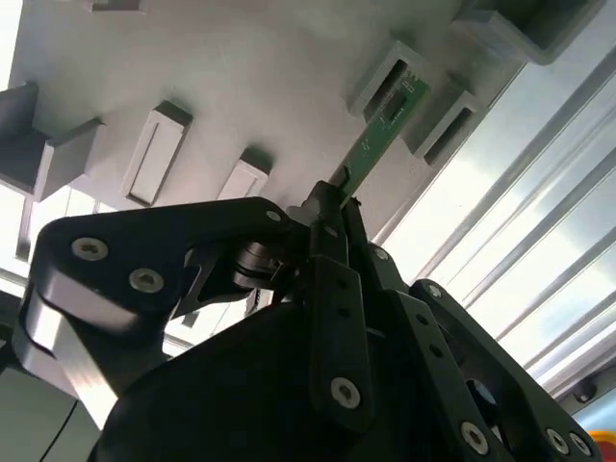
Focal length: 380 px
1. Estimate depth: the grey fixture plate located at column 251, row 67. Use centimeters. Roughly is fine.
18 cm.
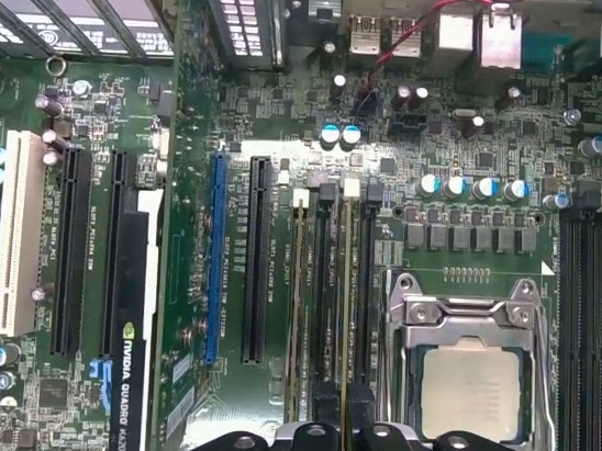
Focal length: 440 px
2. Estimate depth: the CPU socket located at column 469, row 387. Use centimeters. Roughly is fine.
19 cm.
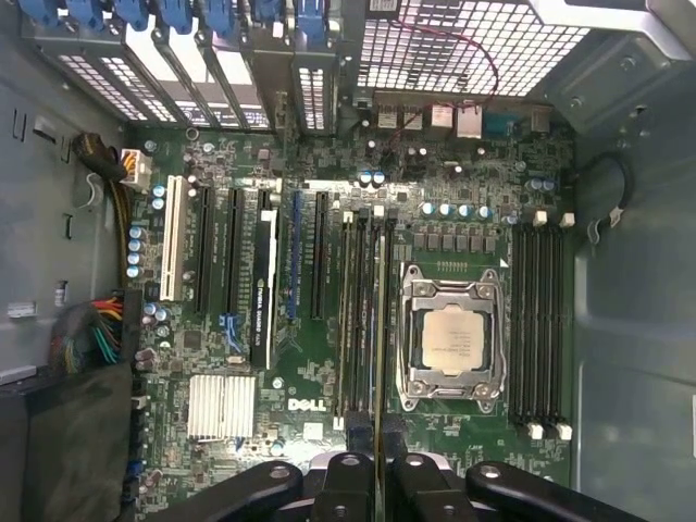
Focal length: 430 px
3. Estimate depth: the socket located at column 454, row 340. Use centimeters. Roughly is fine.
30 cm.
